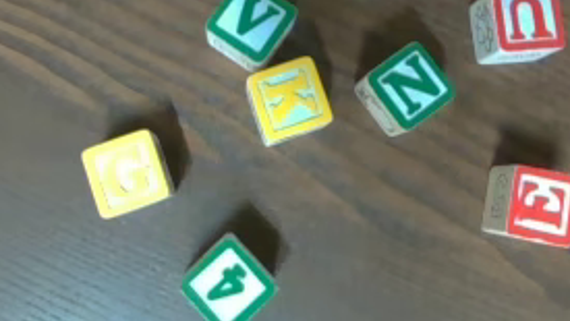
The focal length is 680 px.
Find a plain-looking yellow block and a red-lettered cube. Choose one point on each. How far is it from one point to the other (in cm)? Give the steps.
Plain-looking yellow block: at (121, 162), depth: about 28.2 cm
Red-lettered cube: at (531, 206), depth: about 28.3 cm
Gap across the image: about 17.3 cm
Depth gap = 28.3 - 28.2 = 0.1 cm
Total distance = sqrt(gap across the image^2 + depth gap^2) = sqrt(17.3^2 + 0.1^2) = 17.3 cm
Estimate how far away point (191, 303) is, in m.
0.30
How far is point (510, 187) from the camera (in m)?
0.29
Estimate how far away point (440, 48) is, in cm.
32.5
